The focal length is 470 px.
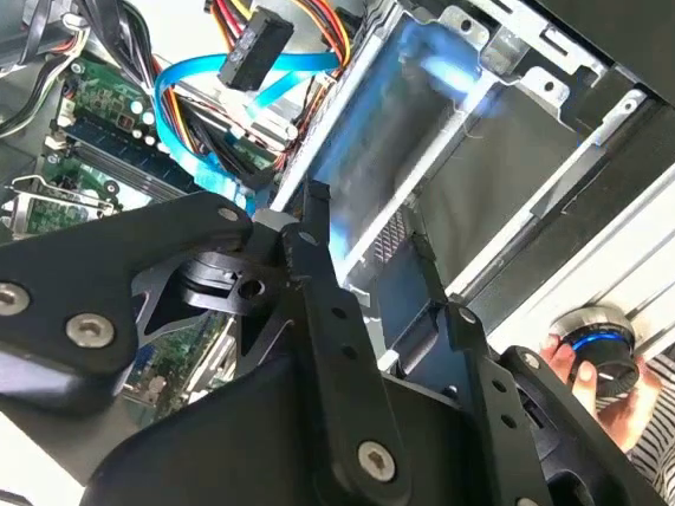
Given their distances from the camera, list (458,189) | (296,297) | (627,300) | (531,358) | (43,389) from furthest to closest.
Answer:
(627,300)
(458,189)
(531,358)
(296,297)
(43,389)

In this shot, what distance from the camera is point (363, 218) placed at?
196 mm

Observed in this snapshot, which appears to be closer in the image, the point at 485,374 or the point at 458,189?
the point at 485,374

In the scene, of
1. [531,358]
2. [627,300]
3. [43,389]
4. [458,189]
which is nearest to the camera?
[43,389]

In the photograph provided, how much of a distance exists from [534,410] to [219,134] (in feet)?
0.762

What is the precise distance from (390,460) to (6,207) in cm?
35.6

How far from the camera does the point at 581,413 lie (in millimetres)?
105

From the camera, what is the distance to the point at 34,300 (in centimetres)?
6.5

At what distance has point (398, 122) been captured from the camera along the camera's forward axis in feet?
0.578

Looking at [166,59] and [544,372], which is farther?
[166,59]

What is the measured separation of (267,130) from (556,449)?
0.272 metres

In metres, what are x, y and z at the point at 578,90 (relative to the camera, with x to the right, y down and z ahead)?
(0.080, -0.054, 0.156)

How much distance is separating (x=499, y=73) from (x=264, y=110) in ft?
0.616

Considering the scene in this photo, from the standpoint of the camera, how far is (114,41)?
0.734 ft

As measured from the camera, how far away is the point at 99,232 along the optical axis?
83mm

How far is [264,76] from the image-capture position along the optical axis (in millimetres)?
145

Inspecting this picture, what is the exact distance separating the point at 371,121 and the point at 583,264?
0.951 feet

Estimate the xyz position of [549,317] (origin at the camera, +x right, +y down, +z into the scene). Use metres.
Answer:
(0.189, 0.058, 0.421)

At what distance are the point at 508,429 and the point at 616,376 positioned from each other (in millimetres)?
369

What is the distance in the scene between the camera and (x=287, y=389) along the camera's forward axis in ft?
0.249

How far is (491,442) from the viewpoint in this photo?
77 millimetres

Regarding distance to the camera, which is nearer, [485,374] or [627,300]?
[485,374]

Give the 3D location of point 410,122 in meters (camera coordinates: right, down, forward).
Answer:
(0.027, -0.049, 0.175)
